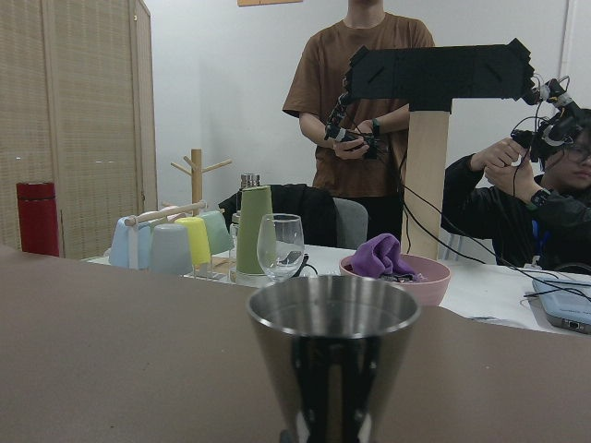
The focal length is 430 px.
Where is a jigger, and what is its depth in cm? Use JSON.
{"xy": [342, 382], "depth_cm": 19.5}
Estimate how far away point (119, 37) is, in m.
1.759
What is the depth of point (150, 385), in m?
0.371
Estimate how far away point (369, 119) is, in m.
1.520
